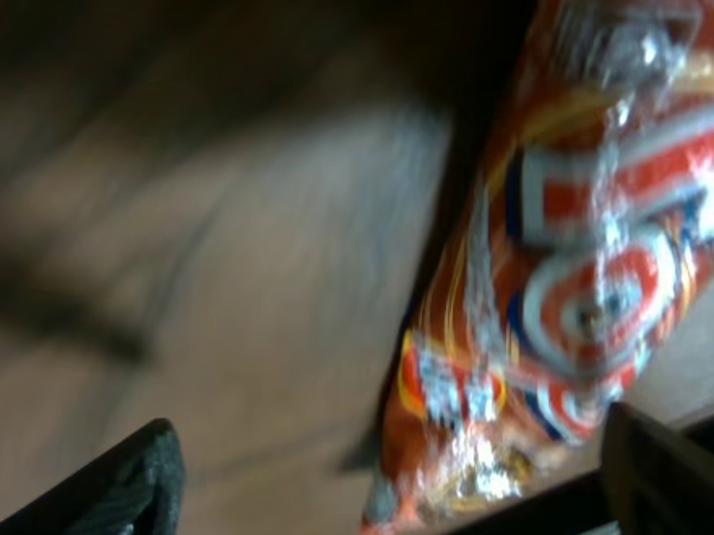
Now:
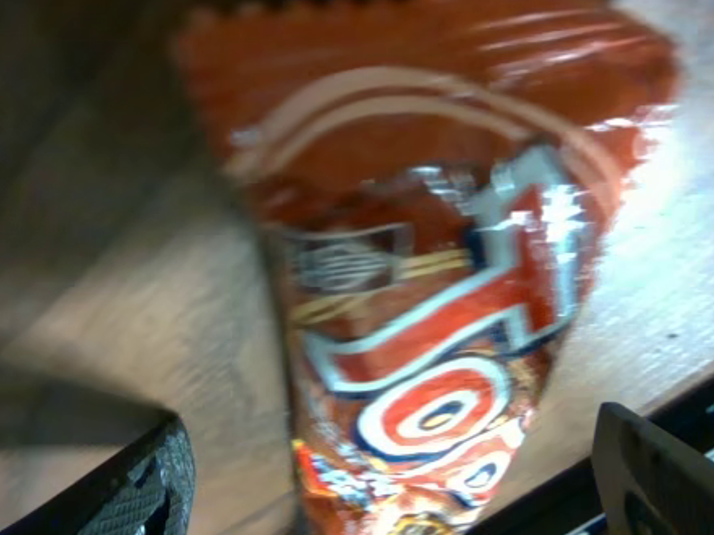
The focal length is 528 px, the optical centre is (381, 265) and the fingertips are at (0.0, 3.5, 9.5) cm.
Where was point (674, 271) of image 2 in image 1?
out of view
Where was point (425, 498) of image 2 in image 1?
[516, 430]
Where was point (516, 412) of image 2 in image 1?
[658, 338]
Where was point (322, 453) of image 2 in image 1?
[444, 348]
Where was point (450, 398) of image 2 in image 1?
[618, 288]
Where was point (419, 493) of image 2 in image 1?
[512, 422]
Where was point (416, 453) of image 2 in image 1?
[556, 353]
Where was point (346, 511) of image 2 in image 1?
[433, 434]
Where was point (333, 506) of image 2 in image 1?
[421, 427]
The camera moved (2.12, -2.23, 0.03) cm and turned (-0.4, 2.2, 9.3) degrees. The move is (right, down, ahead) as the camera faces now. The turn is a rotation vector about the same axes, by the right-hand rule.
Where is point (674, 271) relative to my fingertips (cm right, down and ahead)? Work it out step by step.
In image 1: out of view, so can't triangulate
Estimated depth ≈ 11.8 cm
Right of the camera = (x − centre x) × depth ÷ focal length = (674 − 381) × 11.8 ÷ 528 = 6.5 cm
Down from the camera = (y − centre y) × depth ÷ focal length = (271 − 265) × 11.8 ÷ 528 = 0.1 cm
Offset = (right, down, depth) − fingertips = (6.5, 0.1, 11.8) − (0.0, 3.5, 9.5) = (6.5, -3.4, 2.3) cm
Would closing now pinch that exact spot? no
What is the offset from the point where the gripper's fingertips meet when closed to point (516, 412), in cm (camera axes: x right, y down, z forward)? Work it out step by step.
In image 1: (658, 338)
Lens distortion: small
With the camera's turn undone = (658, 338) rotated by (0.4, -2.2, -9.3) degrees = (640, 290)
Shift in x = 640 − 516 = 124 px
Pixels from centre = 640 − 381 = 259 px
Depth = (focal length × move right − pixels from centre × move ahead) ÷ shift = (528 × 2.12 − 259 × 0.03) ÷ 124 = (1119.36 − 7.77) ÷ 124 = 1111.59 ÷ 124 = 9.0 cm
Right of the camera = (x − centre x) × depth ÷ focal length = (516 − 381) × 9.0 ÷ 528 = 2.3 cm
Down from the camera = (y − centre y) × depth ÷ focal length = (412 − 265) × 9.0 ÷ 528 = 2.5 cm
Offset = (right, down, depth) − fingertips = (2.3, 2.5, 9.0) − (0.0, 3.5, 9.5) = (2.3, -1.0, -0.5) cm
Would closing now pinch that exact spot? maybe
